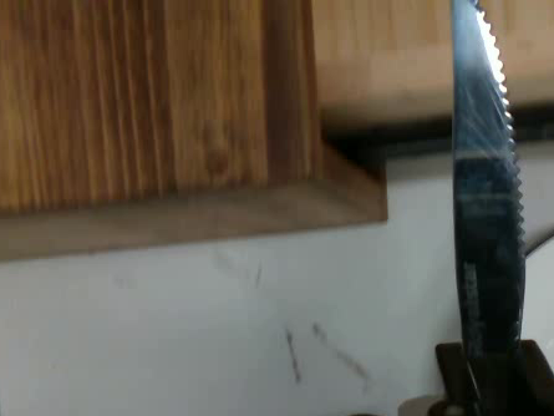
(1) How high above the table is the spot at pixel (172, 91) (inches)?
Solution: 5.5 in
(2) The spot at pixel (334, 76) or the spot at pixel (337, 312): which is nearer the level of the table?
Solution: the spot at pixel (337, 312)
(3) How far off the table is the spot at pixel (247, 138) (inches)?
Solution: 5.5 in
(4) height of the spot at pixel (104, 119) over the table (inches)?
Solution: 5.5 in
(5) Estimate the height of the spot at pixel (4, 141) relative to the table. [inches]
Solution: 5.6 in
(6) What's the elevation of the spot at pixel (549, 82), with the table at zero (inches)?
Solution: 4.3 in
